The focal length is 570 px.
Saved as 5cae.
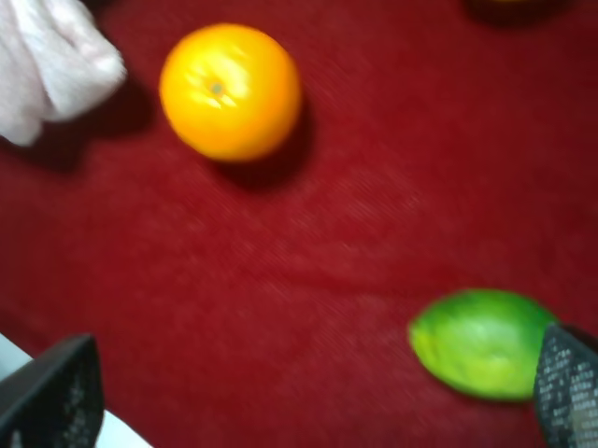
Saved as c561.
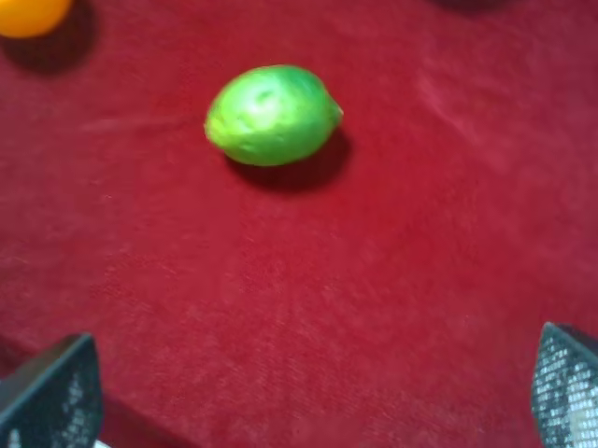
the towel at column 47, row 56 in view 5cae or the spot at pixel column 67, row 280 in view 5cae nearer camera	towel at column 47, row 56 in view 5cae
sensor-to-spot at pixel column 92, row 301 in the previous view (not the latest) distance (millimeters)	387
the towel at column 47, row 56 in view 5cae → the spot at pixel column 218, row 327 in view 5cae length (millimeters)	192
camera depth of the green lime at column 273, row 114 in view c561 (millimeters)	356
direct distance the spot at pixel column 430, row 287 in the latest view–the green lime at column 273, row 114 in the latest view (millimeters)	159
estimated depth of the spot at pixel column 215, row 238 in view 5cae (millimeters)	374
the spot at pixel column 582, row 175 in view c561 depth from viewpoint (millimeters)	414
